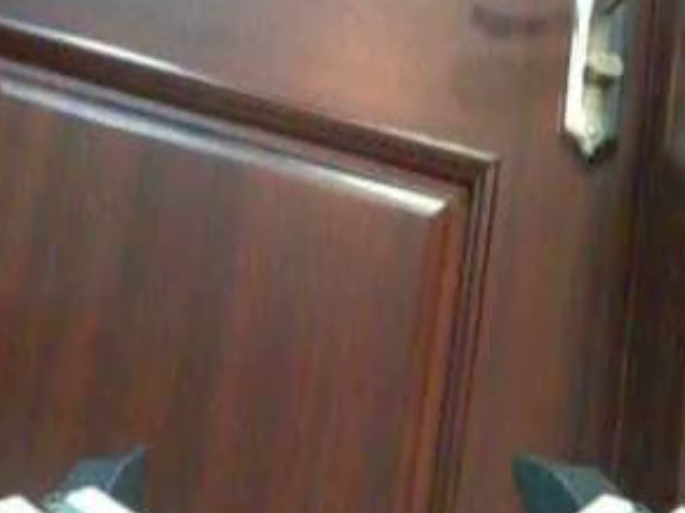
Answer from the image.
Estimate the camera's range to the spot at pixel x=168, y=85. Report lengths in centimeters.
61.0 cm
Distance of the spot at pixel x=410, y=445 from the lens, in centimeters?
58.8 cm
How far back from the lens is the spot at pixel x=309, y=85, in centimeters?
61.9 cm
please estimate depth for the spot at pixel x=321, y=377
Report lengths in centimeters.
59.0 cm
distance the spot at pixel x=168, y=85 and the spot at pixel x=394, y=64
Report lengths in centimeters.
18.4 cm
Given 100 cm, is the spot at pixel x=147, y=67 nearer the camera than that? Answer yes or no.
yes
